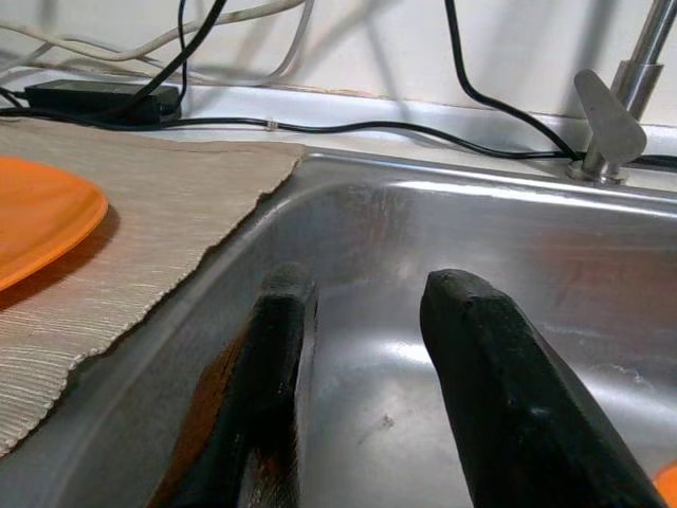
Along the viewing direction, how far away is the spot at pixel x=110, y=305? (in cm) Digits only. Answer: 16.3
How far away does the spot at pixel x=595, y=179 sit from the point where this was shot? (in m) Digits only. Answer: 0.343
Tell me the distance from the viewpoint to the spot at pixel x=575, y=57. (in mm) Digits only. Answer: 368
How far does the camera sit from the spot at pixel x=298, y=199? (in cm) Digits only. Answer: 29.2
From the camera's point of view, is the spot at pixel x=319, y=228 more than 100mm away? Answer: yes
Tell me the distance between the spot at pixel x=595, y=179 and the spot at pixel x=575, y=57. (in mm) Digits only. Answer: 114
